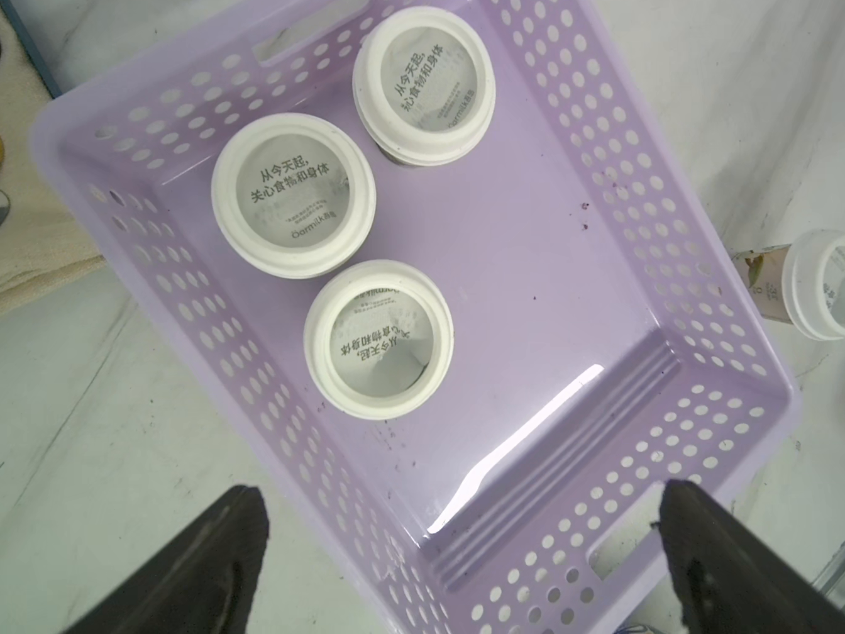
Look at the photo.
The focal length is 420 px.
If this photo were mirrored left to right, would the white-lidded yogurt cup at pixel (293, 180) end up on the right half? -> yes
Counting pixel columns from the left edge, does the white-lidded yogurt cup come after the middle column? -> no
